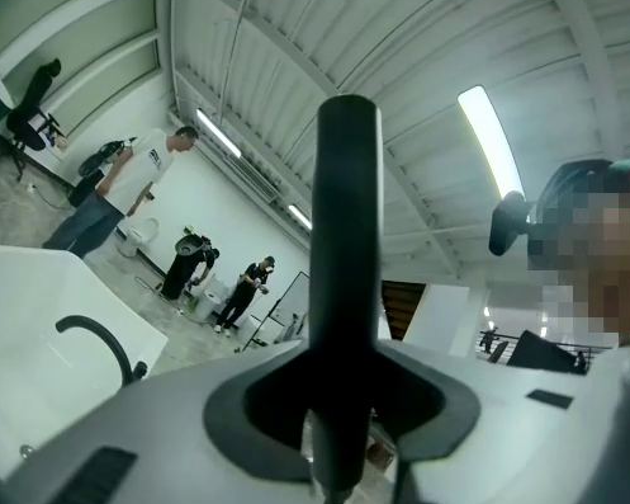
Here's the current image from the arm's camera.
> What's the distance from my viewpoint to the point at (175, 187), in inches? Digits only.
145.2
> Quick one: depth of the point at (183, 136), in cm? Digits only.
150.8
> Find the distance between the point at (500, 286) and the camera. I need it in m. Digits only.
1.848
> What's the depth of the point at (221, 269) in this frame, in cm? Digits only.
407.7
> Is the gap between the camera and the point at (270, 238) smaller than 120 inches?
No
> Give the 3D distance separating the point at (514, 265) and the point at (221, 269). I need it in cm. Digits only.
516.6
